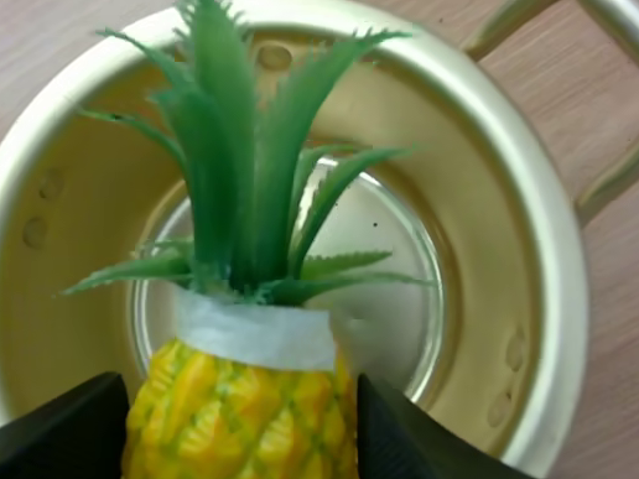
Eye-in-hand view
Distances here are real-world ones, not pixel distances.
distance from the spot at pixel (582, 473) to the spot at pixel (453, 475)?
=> Approximately 12.7 centimetres.
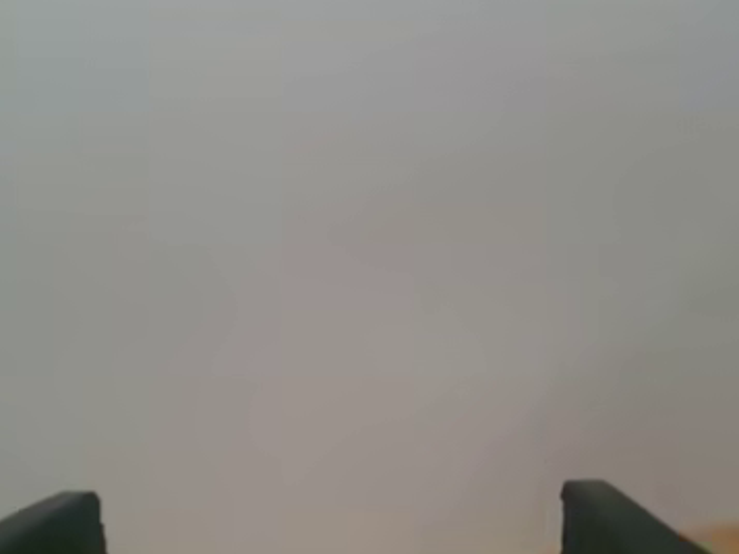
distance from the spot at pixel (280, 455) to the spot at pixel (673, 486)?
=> Approximately 26.7 centimetres.
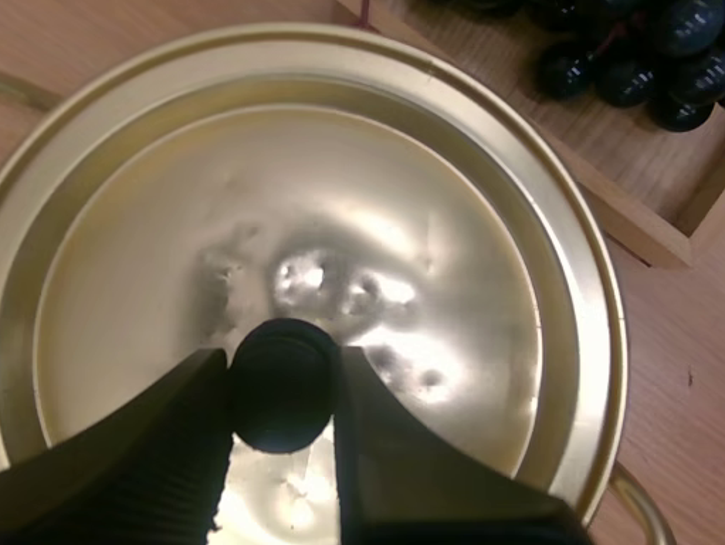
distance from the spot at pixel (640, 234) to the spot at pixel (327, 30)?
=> Approximately 14.0 centimetres.
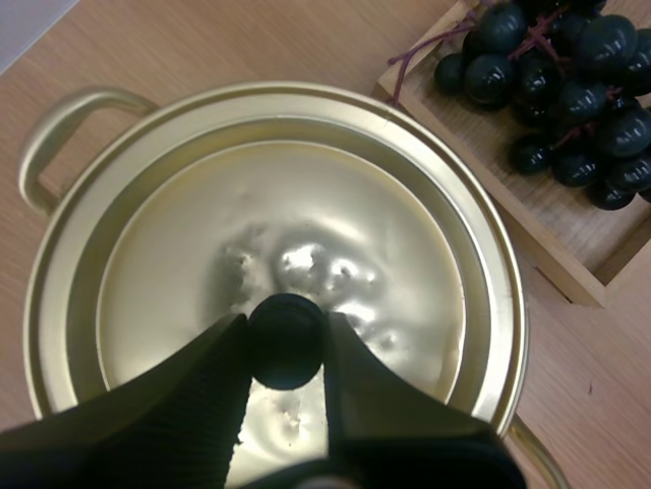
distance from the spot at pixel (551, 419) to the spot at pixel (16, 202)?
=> Approximately 31.1 centimetres.
